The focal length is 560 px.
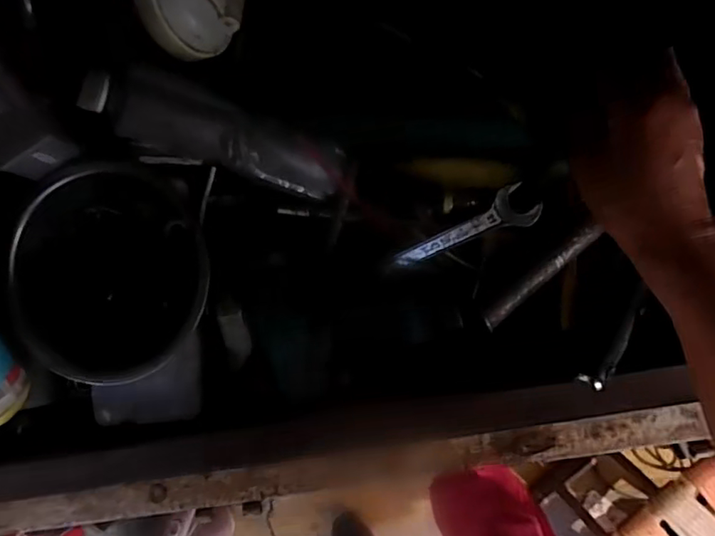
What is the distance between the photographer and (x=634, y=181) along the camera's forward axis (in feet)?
1.146

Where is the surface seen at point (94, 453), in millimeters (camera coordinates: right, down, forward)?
(-279, 196, 566)

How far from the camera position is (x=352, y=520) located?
114.4 cm

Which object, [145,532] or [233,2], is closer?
[233,2]

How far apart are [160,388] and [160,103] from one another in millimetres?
276

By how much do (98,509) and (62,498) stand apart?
4.2cm

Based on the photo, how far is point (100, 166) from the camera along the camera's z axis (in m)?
0.460

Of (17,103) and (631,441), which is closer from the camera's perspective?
(17,103)

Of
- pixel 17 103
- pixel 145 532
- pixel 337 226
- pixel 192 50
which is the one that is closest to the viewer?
pixel 17 103

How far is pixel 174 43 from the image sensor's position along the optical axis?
0.438m

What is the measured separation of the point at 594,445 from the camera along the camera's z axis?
0.551 meters

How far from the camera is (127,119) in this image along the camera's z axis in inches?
15.96

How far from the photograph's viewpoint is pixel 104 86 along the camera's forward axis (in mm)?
403

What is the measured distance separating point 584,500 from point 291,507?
59.1 cm

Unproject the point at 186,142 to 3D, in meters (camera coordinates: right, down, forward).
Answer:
(-0.137, -0.100, 0.439)

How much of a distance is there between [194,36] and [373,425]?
0.376 metres

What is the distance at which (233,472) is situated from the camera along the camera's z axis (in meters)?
0.567

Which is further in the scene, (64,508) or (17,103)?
(64,508)

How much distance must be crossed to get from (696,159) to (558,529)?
3.297 ft

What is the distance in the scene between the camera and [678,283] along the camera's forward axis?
1.112ft

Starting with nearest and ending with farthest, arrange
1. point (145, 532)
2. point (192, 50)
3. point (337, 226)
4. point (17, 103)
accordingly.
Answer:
point (17, 103)
point (192, 50)
point (337, 226)
point (145, 532)

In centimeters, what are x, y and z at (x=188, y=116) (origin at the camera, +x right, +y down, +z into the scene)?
(-13.4, -12.0, 43.2)

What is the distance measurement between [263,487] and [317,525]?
2.273 ft
